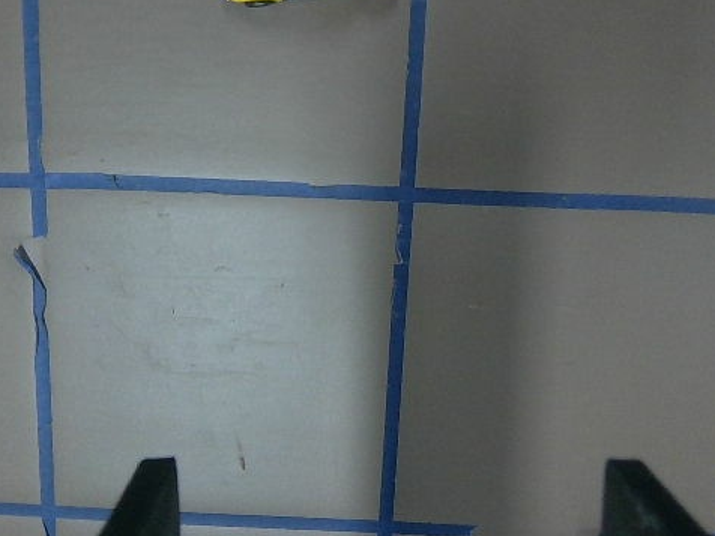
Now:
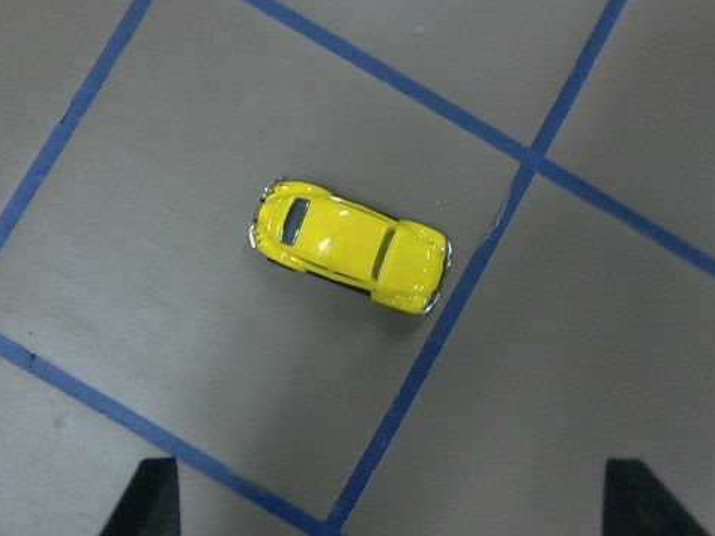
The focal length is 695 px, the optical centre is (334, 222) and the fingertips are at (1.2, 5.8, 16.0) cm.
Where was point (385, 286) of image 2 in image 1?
out of view
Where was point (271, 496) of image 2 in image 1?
[348, 187]
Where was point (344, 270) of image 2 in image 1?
out of view
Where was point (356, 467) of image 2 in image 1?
[403, 133]
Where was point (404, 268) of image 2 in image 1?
out of view
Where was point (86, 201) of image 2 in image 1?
[81, 38]
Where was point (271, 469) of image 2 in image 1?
[338, 167]
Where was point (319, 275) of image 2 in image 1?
out of view
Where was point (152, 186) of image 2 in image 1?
out of view
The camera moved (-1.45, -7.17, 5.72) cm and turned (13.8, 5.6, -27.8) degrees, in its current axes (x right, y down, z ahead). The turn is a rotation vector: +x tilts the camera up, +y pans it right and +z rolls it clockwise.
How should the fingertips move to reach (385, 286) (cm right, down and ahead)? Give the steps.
In image 1: out of view, so can't triangulate
Depth ≈ 36.2 cm
Right of the camera = (x - centre x) × depth / focal length = (385 - 334) × 36.2 / 695 = 2.7 cm
Down from the camera = (y - centre y) × depth / focal length = (286 - 222) × 36.2 / 695 = 3.3 cm
From the fingertips = (right, down, depth) - fingertips = (2.7, 3.3, 36.2) - (1.2, 5.8, 16.0) = (1.5, -2.5, 20.2) cm
If I closed now, would that point be between the fingertips? no
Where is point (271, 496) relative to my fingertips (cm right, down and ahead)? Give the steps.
In image 1: (348, 187)
Lens distortion: small
Without the rotation = (348, 187) rotated by (-13.8, -5.6, 27.8) degrees = (256, 344)
Shift in y = 344 - 496 = -152 px
Pixels from centre = 344 - 222 = 122 px
Depth = (focal length × move down - pixels from centre × move ahead) / shift = (695 × (-7.17) - 122 × 5.72) / (-152) = (-4983.15 - 697.84) / (-152) = -5680.99 / (-152) = 37.4 cm
Right of the camera = (x - centre x) × depth / focal length = (271 - 334) × 37.4 / 695 = -3.4 cm
Down from the camera = (y - centre y) × depth / focal length = (496 - 222) × 37.4 / 695 = 14.7 cm
From the fingertips = (right, down, depth) - fingertips = (-3.4, 14.7, 37.4) - (1.2, 5.8, 16.0) = (-4.6, 8.9, 21.4) cm
If I closed now, would that point be between the fingertips? no
